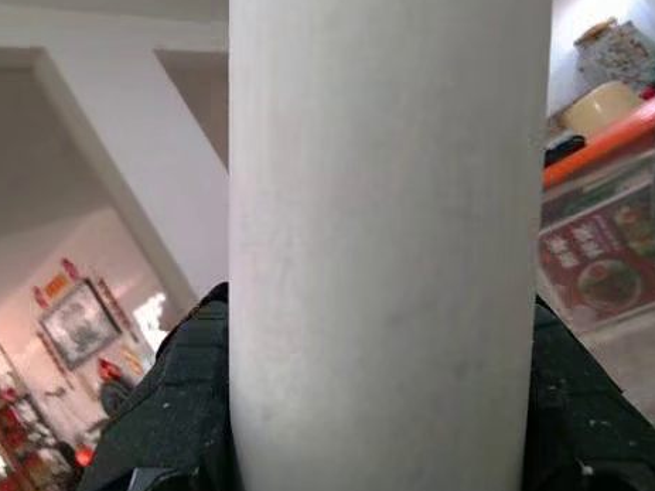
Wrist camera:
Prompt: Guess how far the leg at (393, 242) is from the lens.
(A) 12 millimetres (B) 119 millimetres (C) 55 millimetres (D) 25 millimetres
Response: (C)

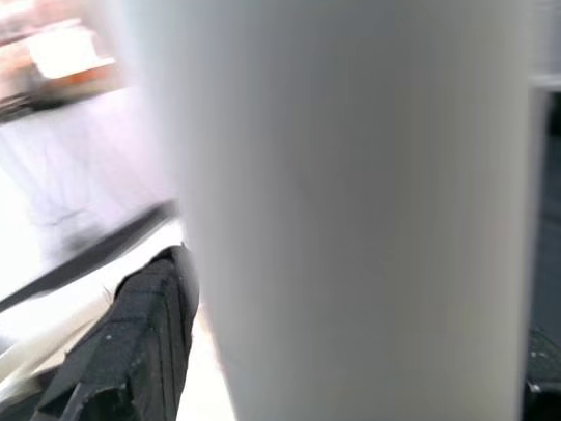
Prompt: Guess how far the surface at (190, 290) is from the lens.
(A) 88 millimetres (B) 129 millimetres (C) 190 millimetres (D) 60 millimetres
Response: (A)

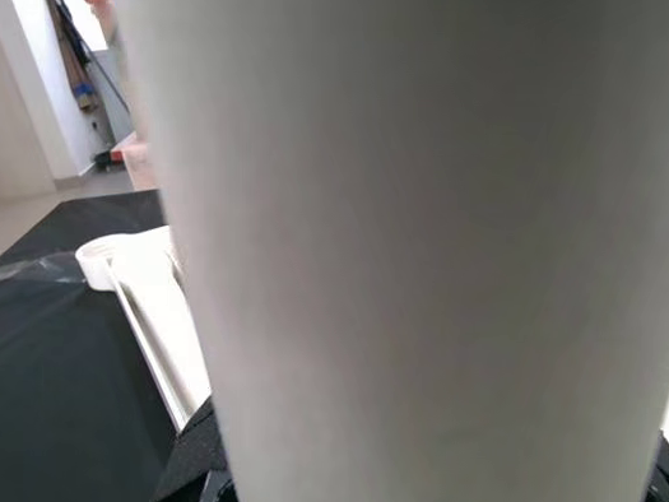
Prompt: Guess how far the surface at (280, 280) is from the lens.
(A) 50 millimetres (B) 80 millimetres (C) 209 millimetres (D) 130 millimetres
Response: (A)

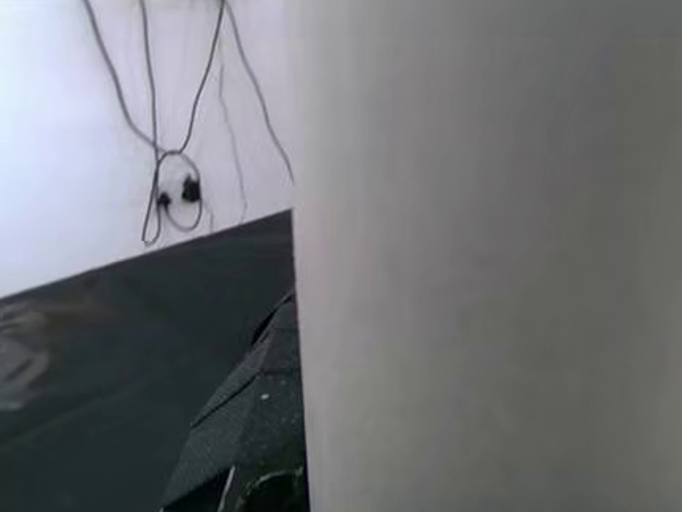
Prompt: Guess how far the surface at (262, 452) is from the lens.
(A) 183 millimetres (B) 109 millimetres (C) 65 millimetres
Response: (C)

